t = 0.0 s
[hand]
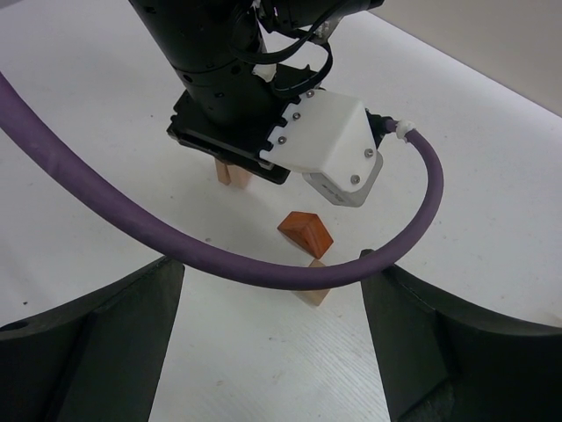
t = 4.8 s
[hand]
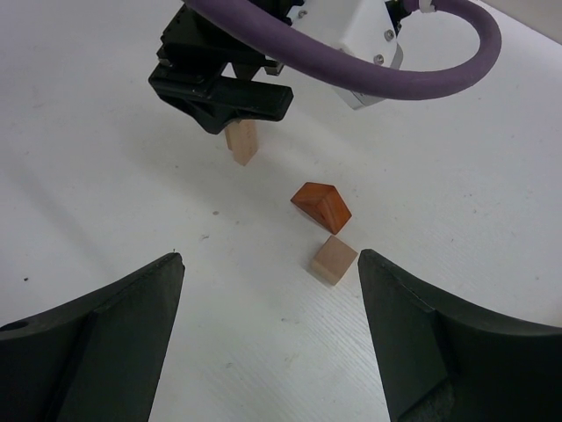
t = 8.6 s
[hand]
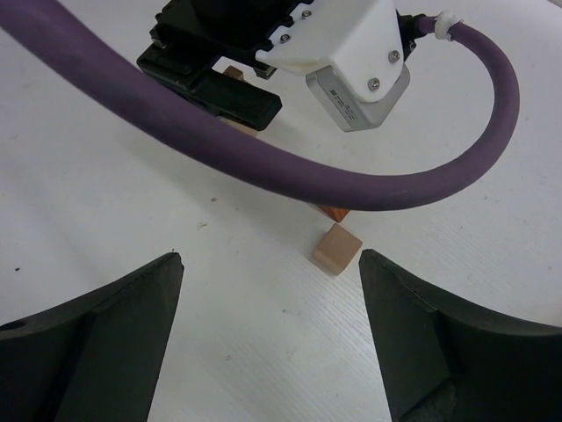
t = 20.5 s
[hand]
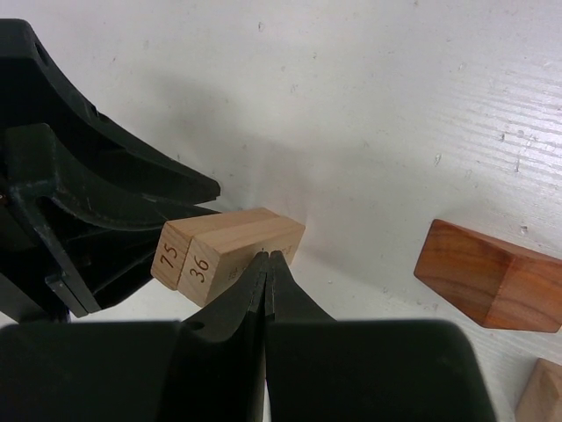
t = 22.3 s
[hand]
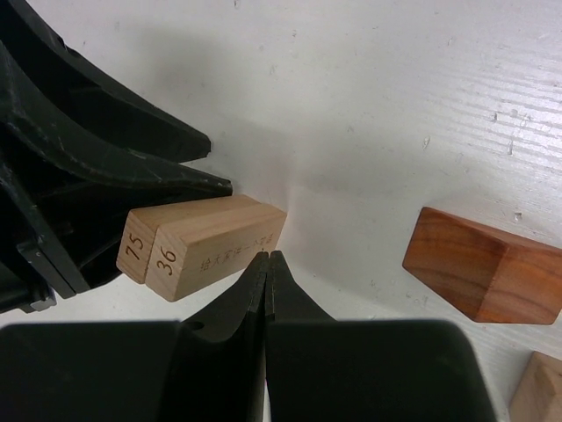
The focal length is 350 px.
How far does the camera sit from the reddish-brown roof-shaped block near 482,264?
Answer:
Approximately 119 mm.
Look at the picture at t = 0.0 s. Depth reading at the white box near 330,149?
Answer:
About 202 mm from the camera.
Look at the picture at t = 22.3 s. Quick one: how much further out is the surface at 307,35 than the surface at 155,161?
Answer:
Depth difference is 29 mm.
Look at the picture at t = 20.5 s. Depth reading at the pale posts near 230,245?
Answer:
Maybe 132 mm.
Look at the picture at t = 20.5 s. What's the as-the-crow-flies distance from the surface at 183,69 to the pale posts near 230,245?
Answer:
About 140 mm.
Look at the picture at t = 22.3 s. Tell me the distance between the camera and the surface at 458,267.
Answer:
127 mm or so.
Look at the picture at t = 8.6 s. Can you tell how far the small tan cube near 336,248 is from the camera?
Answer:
That's 293 mm.
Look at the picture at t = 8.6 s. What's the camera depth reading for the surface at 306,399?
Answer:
Approximately 278 mm.
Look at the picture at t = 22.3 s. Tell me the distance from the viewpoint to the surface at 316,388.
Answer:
30 mm or so.
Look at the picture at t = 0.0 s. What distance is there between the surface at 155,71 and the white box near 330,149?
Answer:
Estimated: 403 mm.
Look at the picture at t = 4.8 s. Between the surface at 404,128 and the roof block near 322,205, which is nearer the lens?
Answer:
Closer: the roof block near 322,205
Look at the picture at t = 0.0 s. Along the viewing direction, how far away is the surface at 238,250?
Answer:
376 mm or so.
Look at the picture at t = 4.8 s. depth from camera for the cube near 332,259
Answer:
308 mm from the camera.
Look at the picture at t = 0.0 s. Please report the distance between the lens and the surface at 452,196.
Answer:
Around 427 mm.
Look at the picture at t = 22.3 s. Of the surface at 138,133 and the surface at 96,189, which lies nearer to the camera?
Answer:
the surface at 96,189
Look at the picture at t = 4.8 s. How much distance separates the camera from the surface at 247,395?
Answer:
The camera is 289 mm from the surface at 247,395.
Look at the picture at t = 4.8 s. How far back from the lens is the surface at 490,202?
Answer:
Around 367 mm.
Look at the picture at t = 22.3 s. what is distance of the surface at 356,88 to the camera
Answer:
Roughly 155 mm from the viewpoint.
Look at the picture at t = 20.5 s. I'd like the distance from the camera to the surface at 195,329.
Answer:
Looks like 71 mm.
